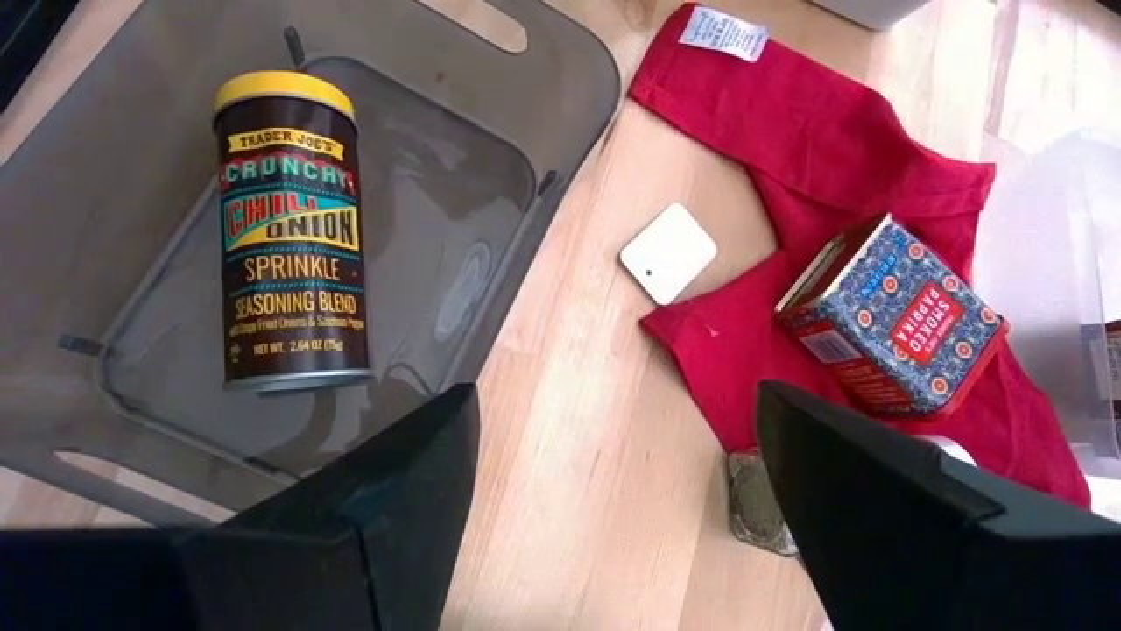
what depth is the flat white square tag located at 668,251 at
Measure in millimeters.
I'd say 290mm.
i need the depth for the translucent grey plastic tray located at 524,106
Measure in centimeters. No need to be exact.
I'd estimate 29cm.
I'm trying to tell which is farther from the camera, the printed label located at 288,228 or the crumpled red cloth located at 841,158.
The crumpled red cloth is the farther one.
